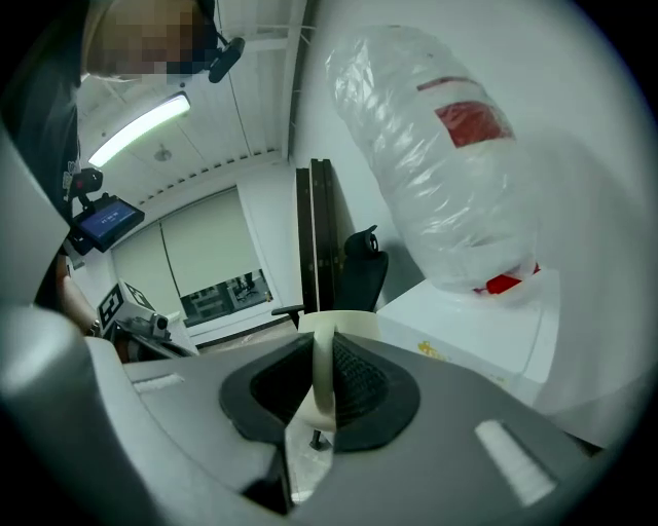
* **the surface at [436, 249] distance from viewpoint:** 19.2 centimeters
* **the surface at [329, 147] z distance from camera:** 113.8 centimeters
* **camera range to the surface at [236, 125]:** 141.9 centimeters
